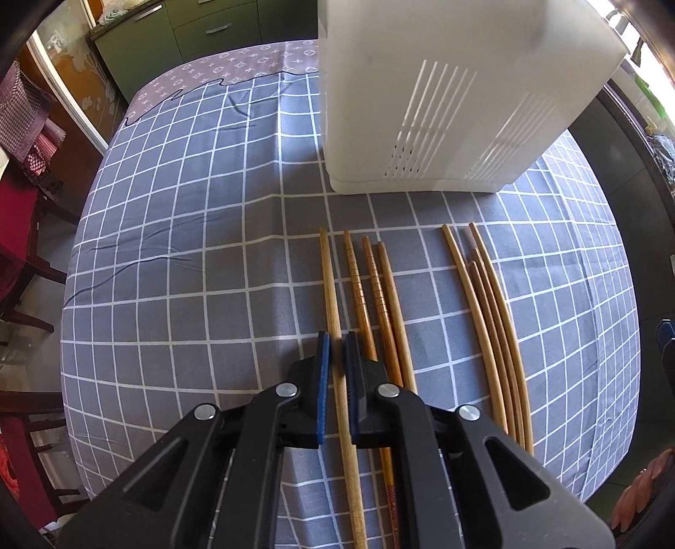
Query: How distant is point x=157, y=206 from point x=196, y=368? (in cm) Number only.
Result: 11.5
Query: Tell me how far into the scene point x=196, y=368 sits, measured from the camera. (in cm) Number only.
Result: 12.2
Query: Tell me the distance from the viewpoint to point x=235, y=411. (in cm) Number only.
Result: 7.2
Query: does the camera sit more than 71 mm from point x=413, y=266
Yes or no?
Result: yes
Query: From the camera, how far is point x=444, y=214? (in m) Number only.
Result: 0.154
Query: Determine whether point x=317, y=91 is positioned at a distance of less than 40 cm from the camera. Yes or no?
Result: yes
